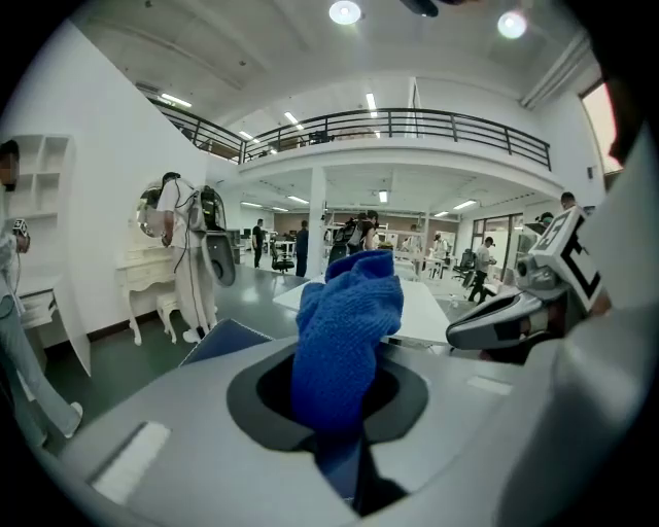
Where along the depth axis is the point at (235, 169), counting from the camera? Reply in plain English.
By my estimate, the point at (235, 169) is 3.3 m from the camera.
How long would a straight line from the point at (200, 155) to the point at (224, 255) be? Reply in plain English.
The segment joining the point at (200, 155) and the point at (224, 255) has a length of 1.6 m.
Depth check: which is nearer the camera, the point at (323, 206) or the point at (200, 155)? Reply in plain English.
Of the point at (323, 206) and the point at (200, 155), the camera is closer to the point at (200, 155).
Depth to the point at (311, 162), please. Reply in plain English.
The range from the camera to the point at (311, 162) is 2.7 m.
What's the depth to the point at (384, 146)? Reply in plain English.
Along the camera's viewing axis, the point at (384, 146) is 2.2 m out.
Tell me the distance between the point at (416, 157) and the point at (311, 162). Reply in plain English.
Going straight from the point at (416, 157) to the point at (311, 162) covers 1.9 m.
